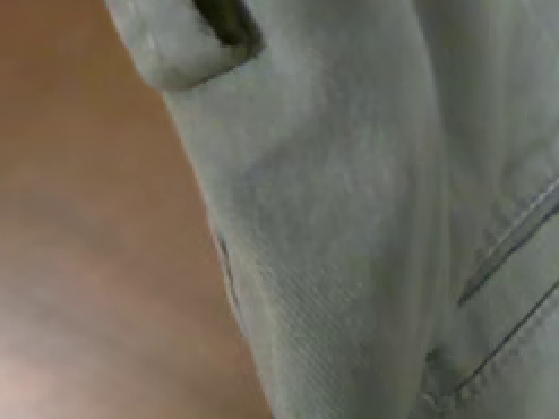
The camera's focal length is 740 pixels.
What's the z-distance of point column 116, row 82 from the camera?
23.3 centimeters

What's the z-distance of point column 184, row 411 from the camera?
21.5 centimeters

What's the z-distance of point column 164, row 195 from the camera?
22.4 centimeters

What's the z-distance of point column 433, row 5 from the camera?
18.3 centimeters

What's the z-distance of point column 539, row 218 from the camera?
17.2 centimeters

